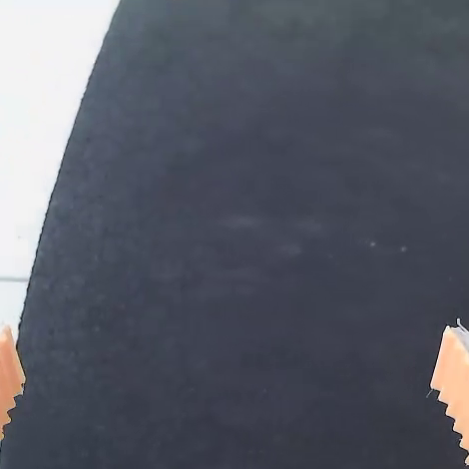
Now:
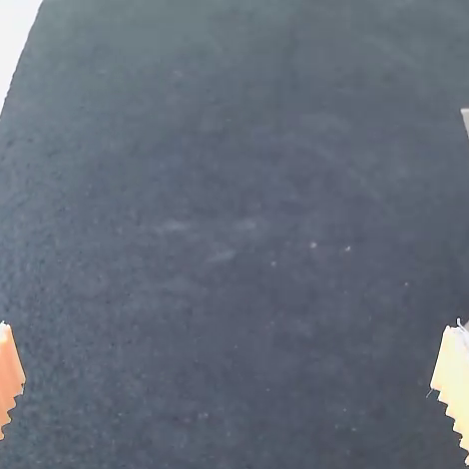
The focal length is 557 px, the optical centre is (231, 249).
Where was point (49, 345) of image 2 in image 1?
[122, 323]
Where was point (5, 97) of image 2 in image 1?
[82, 98]
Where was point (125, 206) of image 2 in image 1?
[197, 202]
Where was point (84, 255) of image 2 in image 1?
[158, 244]
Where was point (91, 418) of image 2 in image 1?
[158, 390]
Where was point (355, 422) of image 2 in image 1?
[397, 404]
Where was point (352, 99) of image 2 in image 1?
[405, 114]
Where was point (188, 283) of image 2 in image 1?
[254, 273]
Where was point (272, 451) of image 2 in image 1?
[321, 426]
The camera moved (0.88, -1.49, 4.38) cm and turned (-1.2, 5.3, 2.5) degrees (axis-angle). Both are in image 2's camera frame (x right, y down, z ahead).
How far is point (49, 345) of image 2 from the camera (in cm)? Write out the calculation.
In image 1: (122, 323)
Lens distortion: too large to triangulate
Estimated depth ≈ 37.9 cm
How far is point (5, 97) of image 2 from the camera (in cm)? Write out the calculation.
In image 1: (82, 98)
Lens distortion: too large to triangulate
Estimated depth ≈ 51.4 cm
